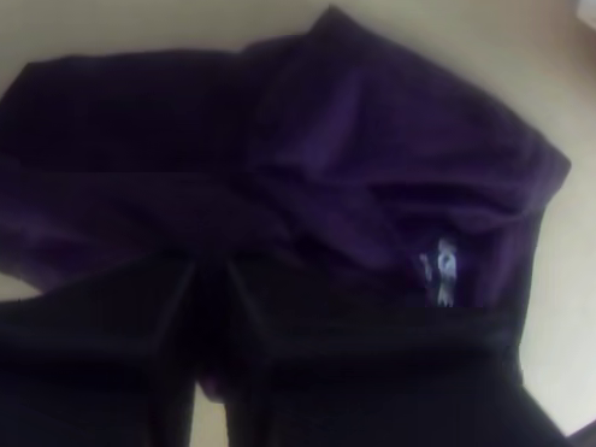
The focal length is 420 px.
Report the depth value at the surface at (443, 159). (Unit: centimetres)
15.6 cm
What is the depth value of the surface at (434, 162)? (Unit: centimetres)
15.7 cm
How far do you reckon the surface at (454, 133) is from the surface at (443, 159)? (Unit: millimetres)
12 mm
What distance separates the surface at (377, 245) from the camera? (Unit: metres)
0.168 m
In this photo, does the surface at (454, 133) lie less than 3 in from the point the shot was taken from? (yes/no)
No
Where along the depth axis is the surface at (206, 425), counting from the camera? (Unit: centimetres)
23.7 cm
